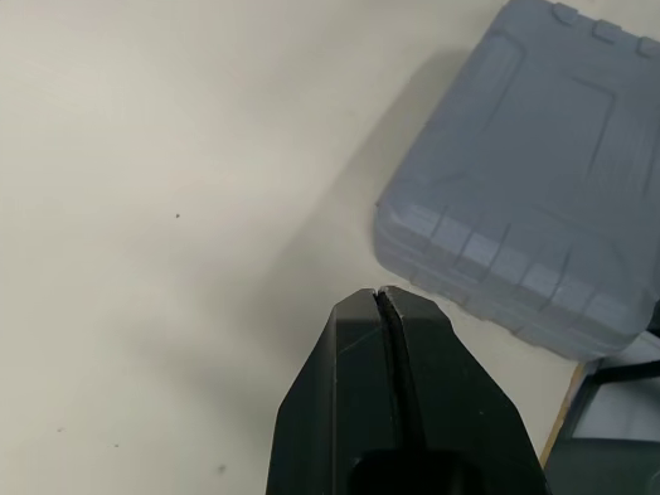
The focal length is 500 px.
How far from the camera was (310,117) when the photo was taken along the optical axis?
270mm

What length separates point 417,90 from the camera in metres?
0.289

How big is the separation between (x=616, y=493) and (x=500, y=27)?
28.0cm

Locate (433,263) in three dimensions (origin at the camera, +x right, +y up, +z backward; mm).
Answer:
(44, -7, -209)

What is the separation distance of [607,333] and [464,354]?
0.492 ft

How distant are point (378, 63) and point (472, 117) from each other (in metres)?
0.087

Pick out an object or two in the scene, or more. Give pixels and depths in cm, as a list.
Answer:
- case [543,216]: 20.7 cm

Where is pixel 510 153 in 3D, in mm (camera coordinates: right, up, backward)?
(81, 42, -224)

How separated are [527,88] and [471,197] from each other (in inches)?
3.26

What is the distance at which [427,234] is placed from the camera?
20.2cm

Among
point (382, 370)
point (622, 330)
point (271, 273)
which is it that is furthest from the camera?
point (271, 273)

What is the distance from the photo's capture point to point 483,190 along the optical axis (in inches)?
8.28

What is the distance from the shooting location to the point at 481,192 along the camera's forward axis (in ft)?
0.688

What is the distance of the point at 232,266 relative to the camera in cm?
22.5

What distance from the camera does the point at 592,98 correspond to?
0.828ft

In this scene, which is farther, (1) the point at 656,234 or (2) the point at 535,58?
(2) the point at 535,58

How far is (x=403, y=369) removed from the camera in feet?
0.220

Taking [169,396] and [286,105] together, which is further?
[286,105]
